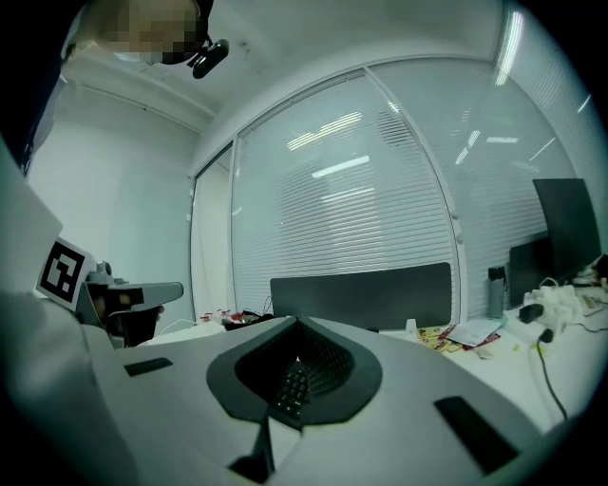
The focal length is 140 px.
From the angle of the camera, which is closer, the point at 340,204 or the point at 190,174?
the point at 340,204

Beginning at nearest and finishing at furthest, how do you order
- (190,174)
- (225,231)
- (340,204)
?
(340,204), (225,231), (190,174)

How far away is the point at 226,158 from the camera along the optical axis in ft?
4.03

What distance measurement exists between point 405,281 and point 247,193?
1.04 m

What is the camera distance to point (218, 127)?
4.381ft

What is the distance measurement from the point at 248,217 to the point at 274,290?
50.9 centimetres

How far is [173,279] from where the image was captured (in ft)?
4.13

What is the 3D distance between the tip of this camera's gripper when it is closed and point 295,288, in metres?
0.58

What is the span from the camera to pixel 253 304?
828 mm

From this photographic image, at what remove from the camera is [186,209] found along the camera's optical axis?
1472mm

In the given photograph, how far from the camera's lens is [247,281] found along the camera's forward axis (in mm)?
866

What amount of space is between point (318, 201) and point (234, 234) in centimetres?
65.4

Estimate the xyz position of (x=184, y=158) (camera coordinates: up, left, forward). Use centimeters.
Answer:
(121.8, 161.3, 146.2)

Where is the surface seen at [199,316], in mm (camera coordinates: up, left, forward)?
(-822, 1192, 1357)

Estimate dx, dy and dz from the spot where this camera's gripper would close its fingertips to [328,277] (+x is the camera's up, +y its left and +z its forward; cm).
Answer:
(-8.1, -11.9, 48.5)

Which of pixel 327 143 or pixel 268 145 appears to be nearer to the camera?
pixel 327 143

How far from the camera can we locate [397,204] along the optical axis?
1.645 ft

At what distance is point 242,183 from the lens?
3.239 feet

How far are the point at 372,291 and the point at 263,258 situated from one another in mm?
591

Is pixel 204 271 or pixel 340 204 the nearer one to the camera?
pixel 340 204

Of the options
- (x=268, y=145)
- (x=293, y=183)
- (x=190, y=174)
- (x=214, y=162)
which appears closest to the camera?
(x=293, y=183)

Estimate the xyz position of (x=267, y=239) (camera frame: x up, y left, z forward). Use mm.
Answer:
(36, 197, 812)

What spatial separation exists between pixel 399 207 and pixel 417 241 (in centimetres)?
15.2

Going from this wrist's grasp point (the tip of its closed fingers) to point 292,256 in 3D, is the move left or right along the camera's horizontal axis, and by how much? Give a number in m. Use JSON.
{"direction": "left", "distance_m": 0.041}

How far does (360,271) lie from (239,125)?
1631mm

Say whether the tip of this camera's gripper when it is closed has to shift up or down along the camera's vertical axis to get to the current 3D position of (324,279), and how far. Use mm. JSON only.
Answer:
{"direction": "down", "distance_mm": 91}

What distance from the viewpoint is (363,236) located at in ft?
1.84
